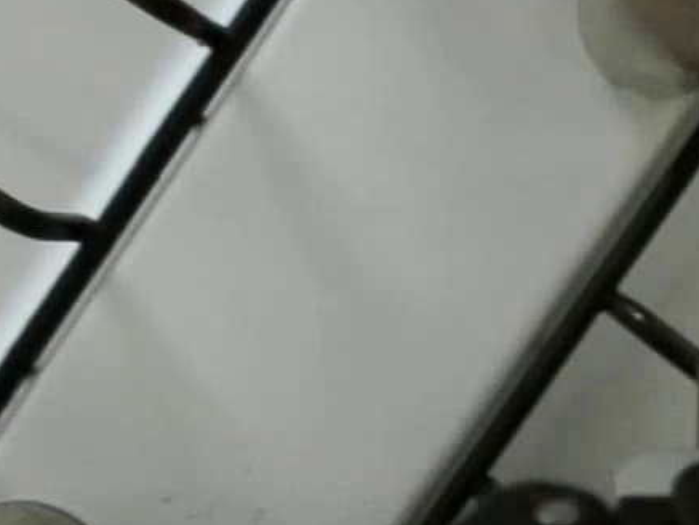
Q: Which is more close to camera, the surface at column 619, row 32 or the surface at column 360, row 31?
A: The surface at column 619, row 32.
Q: Now determine: the surface at column 653, row 66 or the surface at column 623, row 100, which is farther from the camera?
A: The surface at column 623, row 100.
Q: Estimate how far from the lens the surface at column 155, row 394 is.
A: 30.8 centimetres.
